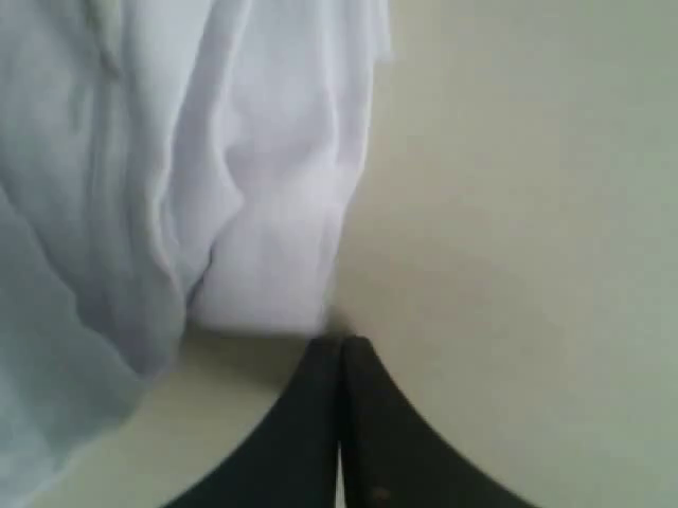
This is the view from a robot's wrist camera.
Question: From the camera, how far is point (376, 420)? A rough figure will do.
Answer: About 8 cm.

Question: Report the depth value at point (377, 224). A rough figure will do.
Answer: About 11 cm.

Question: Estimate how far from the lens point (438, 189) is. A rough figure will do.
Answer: About 10 cm.

